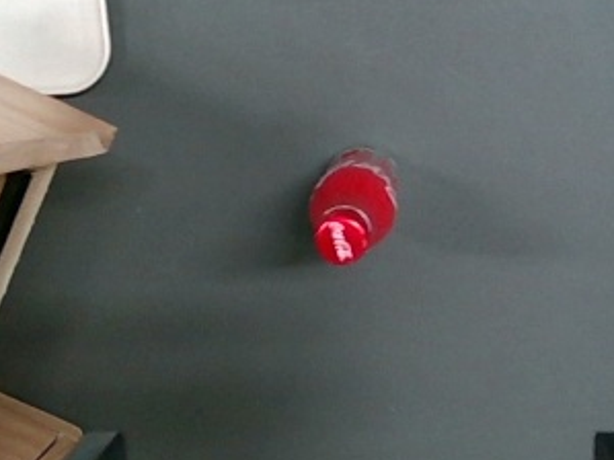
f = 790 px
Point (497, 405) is 0.0 centimetres above the table.
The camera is 59.1 centimetres above the table.
